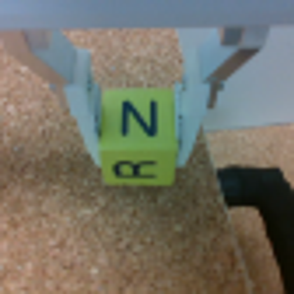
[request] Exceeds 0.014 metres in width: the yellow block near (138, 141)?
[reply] yes
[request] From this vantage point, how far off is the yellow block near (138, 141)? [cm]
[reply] 17.4 centimetres
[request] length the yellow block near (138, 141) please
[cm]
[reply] 5.0 centimetres
